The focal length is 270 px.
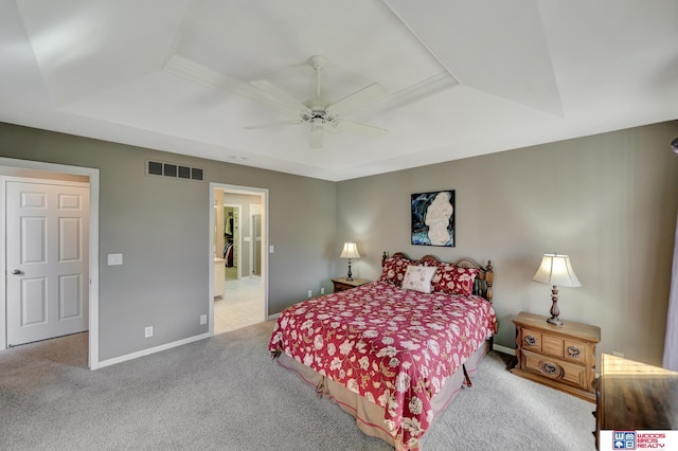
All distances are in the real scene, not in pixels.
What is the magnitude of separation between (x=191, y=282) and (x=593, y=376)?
14.4 ft

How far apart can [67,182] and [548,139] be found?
6.02 m

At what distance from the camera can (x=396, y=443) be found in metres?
1.77

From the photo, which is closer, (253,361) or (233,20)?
(233,20)

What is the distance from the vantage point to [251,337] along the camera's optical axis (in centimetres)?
375

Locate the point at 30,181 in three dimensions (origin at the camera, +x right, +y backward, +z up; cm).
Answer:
(-393, -348, 56)

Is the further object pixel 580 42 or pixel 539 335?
pixel 539 335

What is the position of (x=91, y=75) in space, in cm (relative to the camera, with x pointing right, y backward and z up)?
(-174, -193, 105)

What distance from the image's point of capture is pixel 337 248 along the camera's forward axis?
5418mm

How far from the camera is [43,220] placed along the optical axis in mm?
3578

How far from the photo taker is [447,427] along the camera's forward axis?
206 centimetres

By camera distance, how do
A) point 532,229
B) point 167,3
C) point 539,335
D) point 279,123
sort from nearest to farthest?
point 167,3, point 279,123, point 539,335, point 532,229

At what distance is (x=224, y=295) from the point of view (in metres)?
5.97

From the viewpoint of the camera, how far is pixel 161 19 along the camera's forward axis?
150 cm

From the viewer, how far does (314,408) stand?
229 cm

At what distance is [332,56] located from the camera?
191 cm

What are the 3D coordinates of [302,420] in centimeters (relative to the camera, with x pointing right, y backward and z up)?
(-29, -214, -153)

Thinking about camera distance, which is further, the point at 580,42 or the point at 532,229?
the point at 532,229

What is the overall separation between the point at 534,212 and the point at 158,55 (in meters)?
3.81

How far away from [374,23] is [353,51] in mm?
265

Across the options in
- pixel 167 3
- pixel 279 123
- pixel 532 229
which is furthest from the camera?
pixel 532 229

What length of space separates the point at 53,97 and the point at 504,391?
175 inches

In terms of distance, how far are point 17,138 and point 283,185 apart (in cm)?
291
